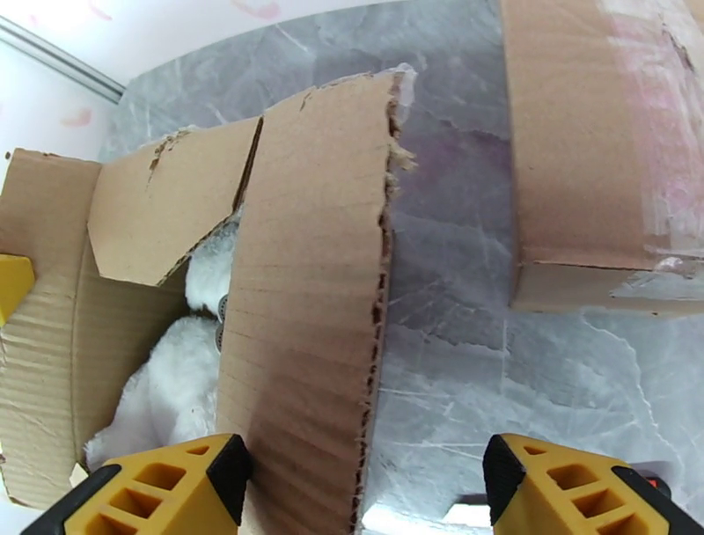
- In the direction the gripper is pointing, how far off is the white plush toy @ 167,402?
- 5.6 cm.
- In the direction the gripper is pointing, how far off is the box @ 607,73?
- 3.8 cm.
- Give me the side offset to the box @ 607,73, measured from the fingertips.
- 7.0 cm to the right.
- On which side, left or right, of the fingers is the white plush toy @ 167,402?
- Left.
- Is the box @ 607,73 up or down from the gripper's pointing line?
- Up.
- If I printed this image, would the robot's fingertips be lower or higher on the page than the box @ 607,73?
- Lower.
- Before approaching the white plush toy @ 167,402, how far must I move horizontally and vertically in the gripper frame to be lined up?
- 10.4 cm to the left and 5.1 cm down.
